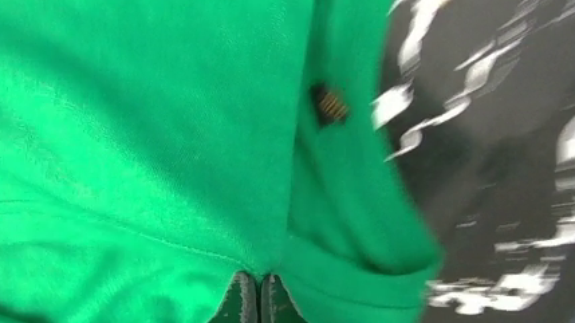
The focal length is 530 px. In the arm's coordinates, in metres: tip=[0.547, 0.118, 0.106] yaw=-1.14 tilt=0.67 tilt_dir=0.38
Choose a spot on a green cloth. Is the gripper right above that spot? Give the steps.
Green cloth: at (77, 136)
Where the gripper would land: (254, 228)
Offset right in the picture ~ -0.072 m
Offset up in the picture ~ 0.038 m
Picture right, in the arm's axes = (cos(yaw), sin(yaw)) = (cos(-1.14), sin(-1.14)) = (0.418, -0.909)
Picture up, in the arm's axes = (-sin(yaw), cos(yaw)) = (0.909, 0.418)
Move = offset right * picture right + offset up * picture up = -0.072 * (0.418, -0.909) + 0.038 * (0.909, 0.418) = (0.004, 0.081) m
New position = tip + move = (0.547, 0.118) + (0.004, 0.081) = (0.551, 0.199) m
Distance to move = sqrt(0.004**2 + 0.081**2) = 0.081 m
Lined up (within 0.02 m)? 0.081 >= 0.02, so no
